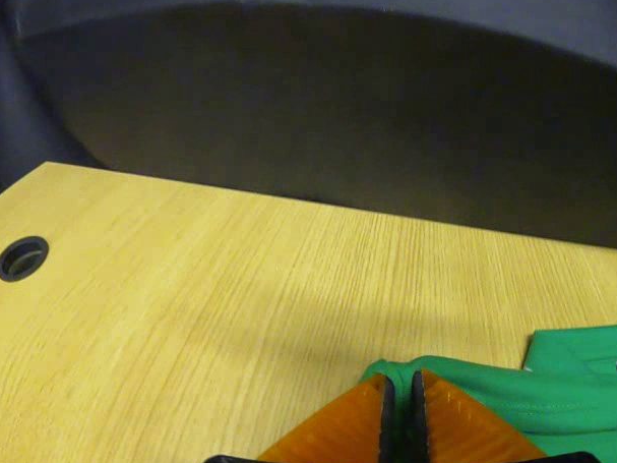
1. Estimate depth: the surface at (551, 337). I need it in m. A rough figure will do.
Around 0.15 m
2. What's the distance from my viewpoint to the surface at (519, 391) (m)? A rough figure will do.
Around 0.13 m
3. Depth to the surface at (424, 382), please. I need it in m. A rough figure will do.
Around 0.12 m
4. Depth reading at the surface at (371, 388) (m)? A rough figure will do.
Around 0.12 m
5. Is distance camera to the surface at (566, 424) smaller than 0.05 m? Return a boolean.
False
